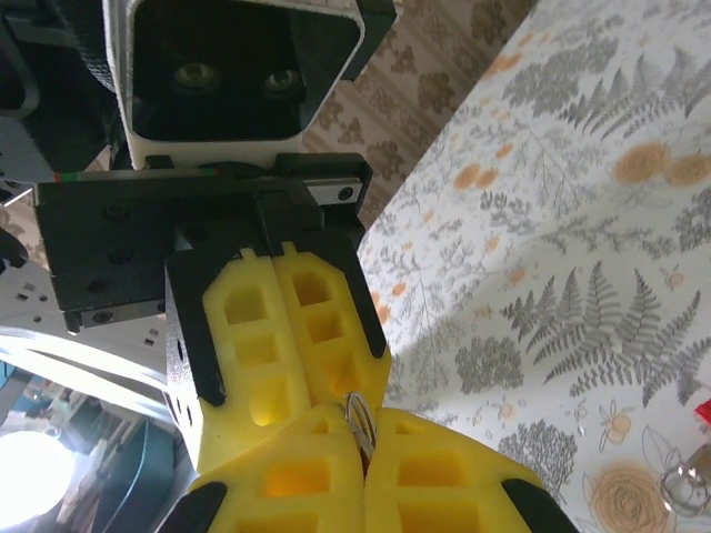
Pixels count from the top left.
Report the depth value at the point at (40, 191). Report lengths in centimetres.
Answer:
10.0
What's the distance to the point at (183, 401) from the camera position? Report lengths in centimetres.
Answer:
10.8
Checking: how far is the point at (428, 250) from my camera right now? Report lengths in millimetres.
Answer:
519
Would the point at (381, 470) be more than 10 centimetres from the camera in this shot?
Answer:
no
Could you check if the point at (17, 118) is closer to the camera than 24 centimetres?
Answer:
yes
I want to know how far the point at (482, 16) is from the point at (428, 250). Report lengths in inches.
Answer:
17.8
